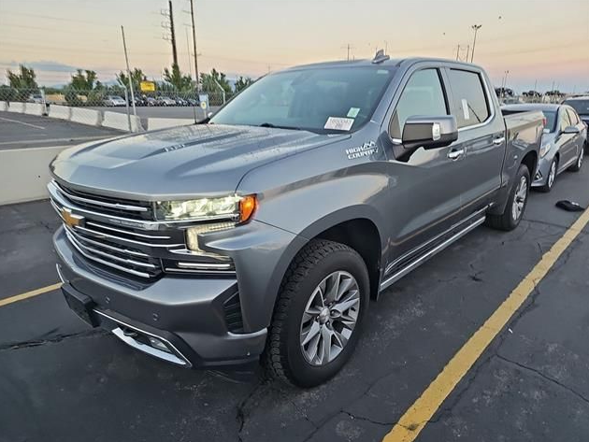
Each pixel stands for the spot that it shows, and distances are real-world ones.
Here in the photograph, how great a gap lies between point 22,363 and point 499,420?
118 inches

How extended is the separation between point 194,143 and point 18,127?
22713mm

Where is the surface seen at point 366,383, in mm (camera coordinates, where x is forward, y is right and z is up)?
(2594, 452, -1014)

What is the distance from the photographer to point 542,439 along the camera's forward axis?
2.17m

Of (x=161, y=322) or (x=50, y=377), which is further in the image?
(x=50, y=377)

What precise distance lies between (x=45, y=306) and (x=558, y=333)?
410cm

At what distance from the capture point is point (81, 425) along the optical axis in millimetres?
2282

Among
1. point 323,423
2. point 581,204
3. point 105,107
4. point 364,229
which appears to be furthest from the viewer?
point 105,107

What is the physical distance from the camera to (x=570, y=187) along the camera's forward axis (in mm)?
8040

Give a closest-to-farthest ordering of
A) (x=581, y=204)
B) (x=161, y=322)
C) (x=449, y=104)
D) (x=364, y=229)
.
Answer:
1. (x=161, y=322)
2. (x=364, y=229)
3. (x=449, y=104)
4. (x=581, y=204)

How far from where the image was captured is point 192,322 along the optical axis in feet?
6.27

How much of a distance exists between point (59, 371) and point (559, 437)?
297 cm

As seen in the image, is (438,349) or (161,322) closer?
(161,322)

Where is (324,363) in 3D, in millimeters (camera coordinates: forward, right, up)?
(2536, 185, -866)

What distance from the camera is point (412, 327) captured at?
3.20 m

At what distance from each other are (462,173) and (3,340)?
385 cm

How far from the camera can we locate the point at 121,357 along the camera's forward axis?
2.86 metres

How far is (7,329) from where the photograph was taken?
125 inches

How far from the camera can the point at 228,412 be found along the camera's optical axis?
7.85 ft

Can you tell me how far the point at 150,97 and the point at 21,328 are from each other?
25377 mm

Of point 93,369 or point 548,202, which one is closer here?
point 93,369

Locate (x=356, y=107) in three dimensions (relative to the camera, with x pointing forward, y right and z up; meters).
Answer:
(2.86, 0.43, 0.78)

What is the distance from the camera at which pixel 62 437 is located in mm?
2202
